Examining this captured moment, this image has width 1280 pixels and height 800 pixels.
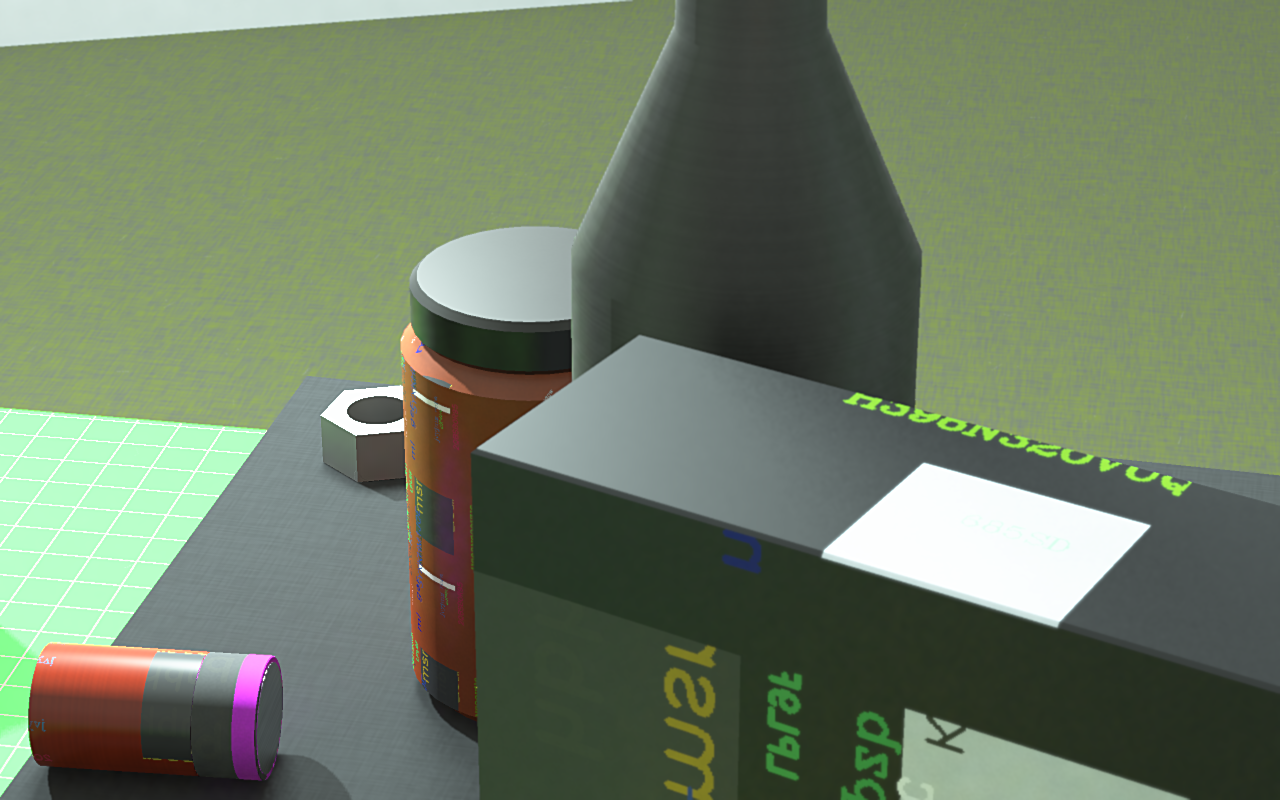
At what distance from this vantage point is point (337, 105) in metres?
3.78

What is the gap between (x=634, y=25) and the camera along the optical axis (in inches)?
159.62

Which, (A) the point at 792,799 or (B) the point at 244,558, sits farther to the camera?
(B) the point at 244,558

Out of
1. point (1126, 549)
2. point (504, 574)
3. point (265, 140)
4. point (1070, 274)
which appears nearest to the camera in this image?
point (1126, 549)

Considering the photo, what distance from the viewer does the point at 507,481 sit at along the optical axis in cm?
54.0

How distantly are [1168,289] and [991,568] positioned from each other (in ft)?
9.30

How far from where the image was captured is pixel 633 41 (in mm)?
3997

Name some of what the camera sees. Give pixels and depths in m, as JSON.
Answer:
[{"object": "nut", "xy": [365, 434], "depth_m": 0.933}]

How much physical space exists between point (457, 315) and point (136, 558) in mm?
187

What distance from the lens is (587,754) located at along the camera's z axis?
556 millimetres

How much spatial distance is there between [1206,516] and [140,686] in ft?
1.15

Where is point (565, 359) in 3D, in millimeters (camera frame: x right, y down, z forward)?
(-19, -10, 760)

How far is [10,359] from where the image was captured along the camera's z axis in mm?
3118

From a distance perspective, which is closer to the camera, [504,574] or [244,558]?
[504,574]

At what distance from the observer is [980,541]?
511 mm

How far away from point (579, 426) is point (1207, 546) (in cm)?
11.7

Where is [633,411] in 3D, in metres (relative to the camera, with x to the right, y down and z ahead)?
(-0.001, 0.002, 0.555)

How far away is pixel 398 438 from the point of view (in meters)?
0.94
